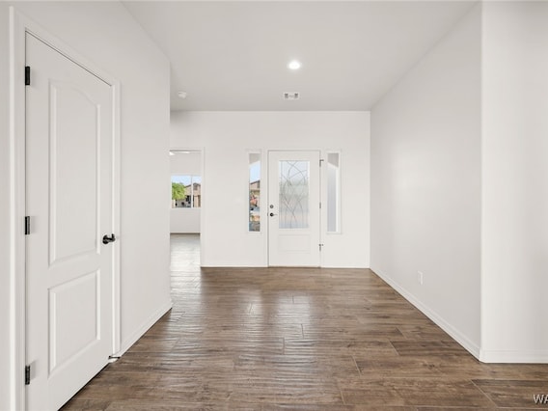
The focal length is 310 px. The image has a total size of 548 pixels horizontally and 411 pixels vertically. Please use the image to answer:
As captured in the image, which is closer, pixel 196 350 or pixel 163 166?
pixel 196 350

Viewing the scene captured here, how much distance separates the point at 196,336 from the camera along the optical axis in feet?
8.78

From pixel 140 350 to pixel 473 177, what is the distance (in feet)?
9.58

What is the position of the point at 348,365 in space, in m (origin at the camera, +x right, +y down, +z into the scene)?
(0.54, 1.15, 2.20)

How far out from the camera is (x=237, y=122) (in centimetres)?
540

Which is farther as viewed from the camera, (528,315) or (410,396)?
(528,315)

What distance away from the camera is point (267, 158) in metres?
5.42

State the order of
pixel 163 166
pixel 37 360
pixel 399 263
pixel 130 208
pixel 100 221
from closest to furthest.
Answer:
pixel 37 360 < pixel 100 221 < pixel 130 208 < pixel 163 166 < pixel 399 263

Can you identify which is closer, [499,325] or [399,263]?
[499,325]

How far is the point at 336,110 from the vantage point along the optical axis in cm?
525

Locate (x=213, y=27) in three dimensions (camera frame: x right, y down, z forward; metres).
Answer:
(-0.53, -1.58, 2.73)

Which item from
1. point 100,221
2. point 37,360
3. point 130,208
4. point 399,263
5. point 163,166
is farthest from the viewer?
point 399,263

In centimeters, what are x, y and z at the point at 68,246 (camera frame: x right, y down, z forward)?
(-121, 24, 182)

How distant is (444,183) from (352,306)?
1.61m

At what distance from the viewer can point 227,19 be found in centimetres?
261

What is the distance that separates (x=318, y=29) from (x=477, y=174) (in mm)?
1810

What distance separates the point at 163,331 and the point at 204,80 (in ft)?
9.76

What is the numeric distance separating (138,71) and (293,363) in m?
2.68

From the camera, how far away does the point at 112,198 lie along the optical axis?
226cm

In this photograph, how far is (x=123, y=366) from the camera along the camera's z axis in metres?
2.20

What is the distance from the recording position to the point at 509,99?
2.21 metres

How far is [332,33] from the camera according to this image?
9.21 ft

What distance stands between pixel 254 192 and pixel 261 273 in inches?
56.5
